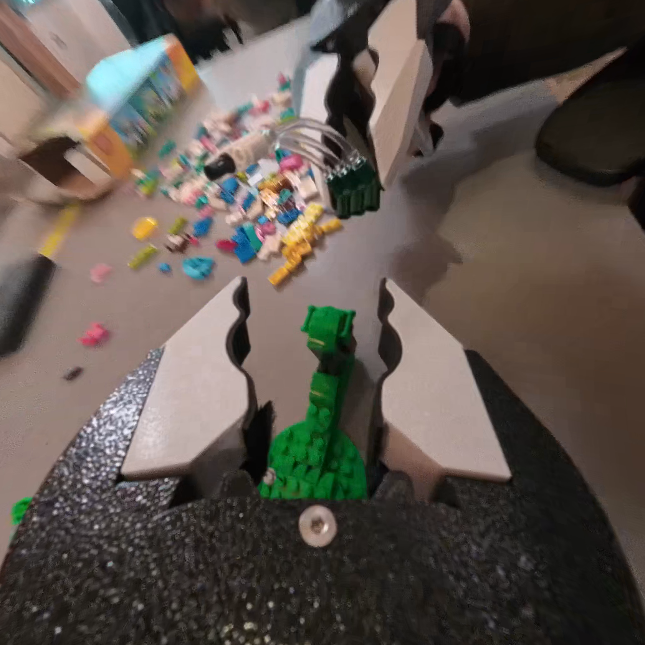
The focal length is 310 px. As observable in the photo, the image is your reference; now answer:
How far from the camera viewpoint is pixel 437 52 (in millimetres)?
153

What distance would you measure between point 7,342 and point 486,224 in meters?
0.459

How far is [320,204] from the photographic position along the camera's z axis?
10.72 inches

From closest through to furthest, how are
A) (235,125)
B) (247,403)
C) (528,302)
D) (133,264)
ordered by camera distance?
1. (247,403)
2. (528,302)
3. (133,264)
4. (235,125)

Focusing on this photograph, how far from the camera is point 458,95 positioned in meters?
0.245

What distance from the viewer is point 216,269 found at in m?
0.283

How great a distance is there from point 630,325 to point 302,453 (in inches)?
7.23

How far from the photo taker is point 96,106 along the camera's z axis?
441 millimetres

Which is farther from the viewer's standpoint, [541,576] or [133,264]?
[133,264]

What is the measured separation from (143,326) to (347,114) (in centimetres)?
24.0

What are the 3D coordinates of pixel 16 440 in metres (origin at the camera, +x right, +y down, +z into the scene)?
(-0.264, 0.100, 0.262)

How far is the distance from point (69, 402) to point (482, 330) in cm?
32.9

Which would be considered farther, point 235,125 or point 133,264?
point 235,125

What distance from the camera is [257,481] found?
18.5 centimetres

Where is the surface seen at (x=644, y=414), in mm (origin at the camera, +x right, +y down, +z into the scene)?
(146, 41, 147)

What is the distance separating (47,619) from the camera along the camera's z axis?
43 mm

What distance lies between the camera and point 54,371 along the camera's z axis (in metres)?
0.289

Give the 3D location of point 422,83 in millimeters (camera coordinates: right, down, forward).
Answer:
(45, -108, 136)

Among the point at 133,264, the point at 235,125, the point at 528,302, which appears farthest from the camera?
the point at 235,125

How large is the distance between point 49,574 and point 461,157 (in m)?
0.309

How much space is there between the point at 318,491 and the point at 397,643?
133 mm

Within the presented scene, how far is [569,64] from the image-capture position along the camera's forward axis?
0.226 meters

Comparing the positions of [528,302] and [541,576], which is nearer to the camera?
[541,576]
